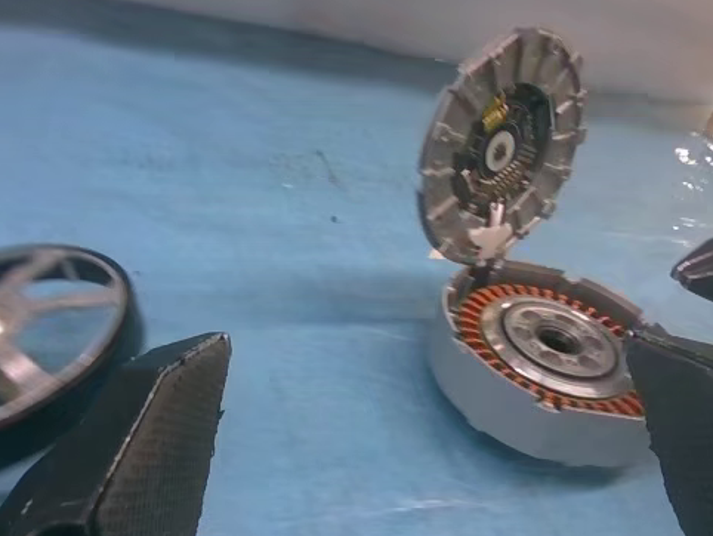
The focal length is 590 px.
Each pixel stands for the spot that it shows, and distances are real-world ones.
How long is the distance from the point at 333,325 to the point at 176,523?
16.7 cm

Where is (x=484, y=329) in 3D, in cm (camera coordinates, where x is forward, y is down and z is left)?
(21.7, 2.4, -4.8)

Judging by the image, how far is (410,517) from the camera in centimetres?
17.3

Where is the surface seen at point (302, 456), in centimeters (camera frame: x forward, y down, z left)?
(18.3, 6.1, 1.7)

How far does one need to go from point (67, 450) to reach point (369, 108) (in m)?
0.47

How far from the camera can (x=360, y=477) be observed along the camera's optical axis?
18.1 cm

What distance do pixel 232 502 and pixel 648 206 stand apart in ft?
1.42

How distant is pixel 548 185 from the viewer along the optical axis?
257 millimetres

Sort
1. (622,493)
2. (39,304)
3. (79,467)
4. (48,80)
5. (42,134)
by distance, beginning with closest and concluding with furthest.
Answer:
(79,467) < (39,304) < (622,493) < (42,134) < (48,80)

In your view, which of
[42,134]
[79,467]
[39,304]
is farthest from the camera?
[42,134]

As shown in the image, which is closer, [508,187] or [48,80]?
[508,187]

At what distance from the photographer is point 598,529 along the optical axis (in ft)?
0.61

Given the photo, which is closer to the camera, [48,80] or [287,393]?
[287,393]

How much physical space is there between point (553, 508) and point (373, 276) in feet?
0.45

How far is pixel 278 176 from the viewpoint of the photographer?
13.91 inches

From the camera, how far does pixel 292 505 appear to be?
0.548 feet

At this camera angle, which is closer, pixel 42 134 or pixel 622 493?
pixel 622 493

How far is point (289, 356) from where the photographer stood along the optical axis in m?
0.22

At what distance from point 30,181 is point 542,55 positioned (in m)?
0.24

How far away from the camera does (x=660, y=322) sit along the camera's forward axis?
1.031 feet

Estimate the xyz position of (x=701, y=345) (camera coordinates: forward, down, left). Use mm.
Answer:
(85, 12, -52)

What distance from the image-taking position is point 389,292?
0.27 metres

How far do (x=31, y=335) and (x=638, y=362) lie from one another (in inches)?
7.55
